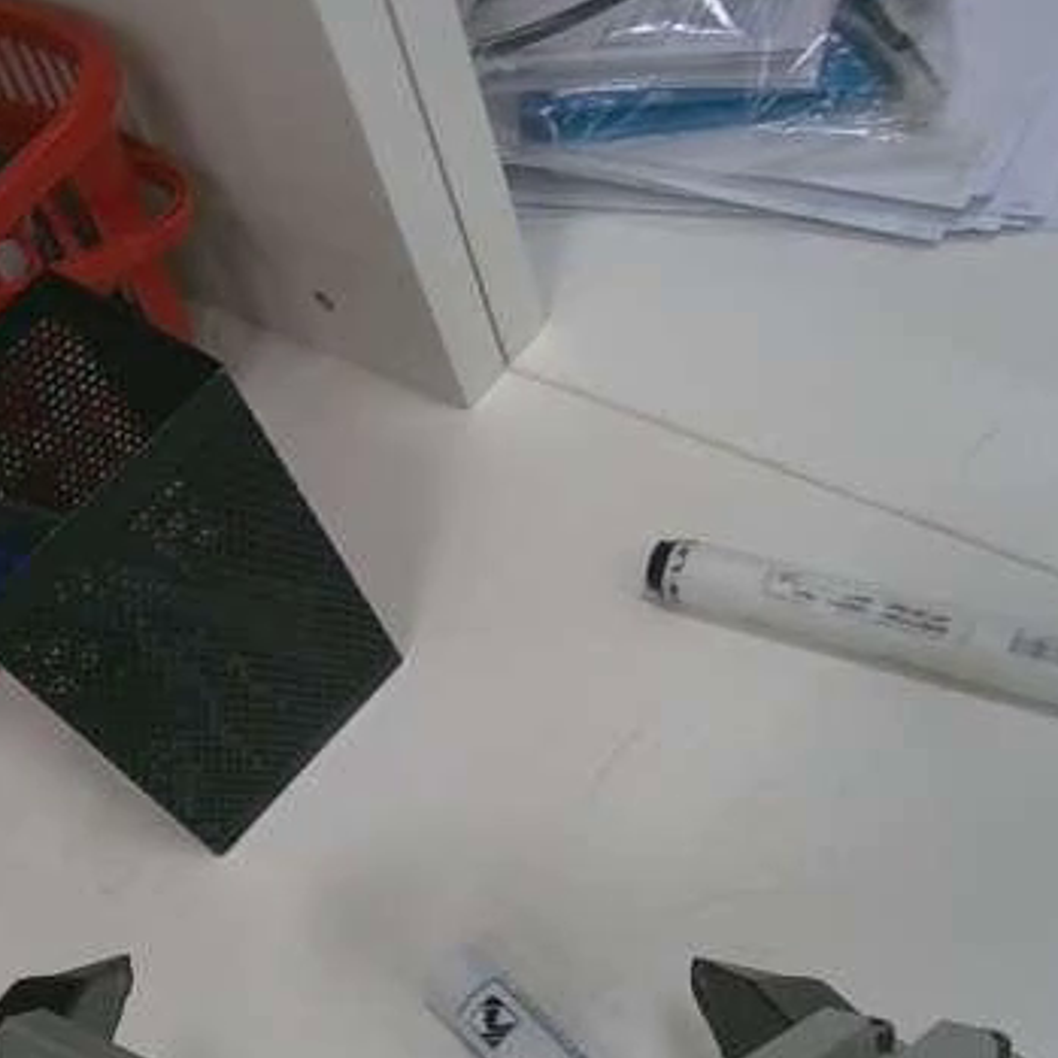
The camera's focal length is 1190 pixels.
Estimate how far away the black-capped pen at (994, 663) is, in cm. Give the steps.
Real span ≈ 1.6 cm
Opposite edges: (987, 693), (1006, 616)
Apparent span = √((1006 − 987)² + (693 − 616)²) = 79 px
Depth = focal length × real span ÷ apparent span = 1190 × 1.6 ÷ 79 = 24.1 cm
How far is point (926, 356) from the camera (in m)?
0.287
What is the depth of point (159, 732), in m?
0.248
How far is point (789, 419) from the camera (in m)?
0.292
